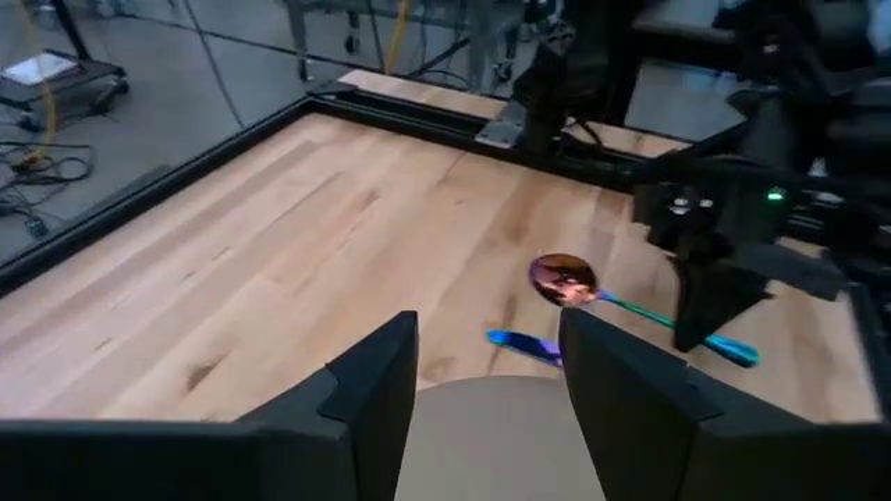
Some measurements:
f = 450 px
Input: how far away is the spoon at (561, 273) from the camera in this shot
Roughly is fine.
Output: 462 millimetres.
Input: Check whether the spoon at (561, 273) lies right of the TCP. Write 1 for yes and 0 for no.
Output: 1
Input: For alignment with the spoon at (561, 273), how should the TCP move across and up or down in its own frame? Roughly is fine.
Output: Right: 103 millimetres, then down: 119 millimetres.
